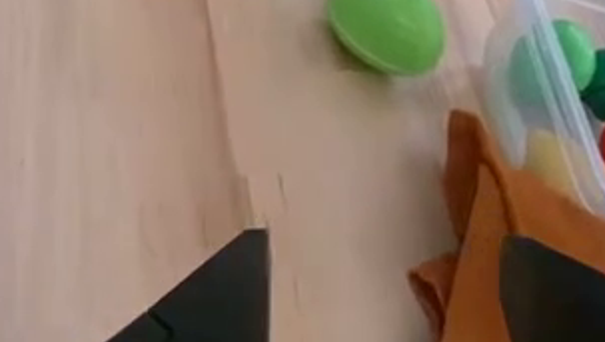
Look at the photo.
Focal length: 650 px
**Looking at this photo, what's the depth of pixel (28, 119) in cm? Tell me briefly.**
Roughly 25.9 centimetres from the viewpoint.

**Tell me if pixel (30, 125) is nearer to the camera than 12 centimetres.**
no

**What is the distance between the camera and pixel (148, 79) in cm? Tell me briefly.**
Looks like 29.2 centimetres.

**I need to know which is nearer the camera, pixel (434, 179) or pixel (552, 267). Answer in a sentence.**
That's pixel (552, 267).

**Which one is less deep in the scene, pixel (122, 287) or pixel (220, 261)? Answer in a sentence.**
Pixel (220, 261) is closer.

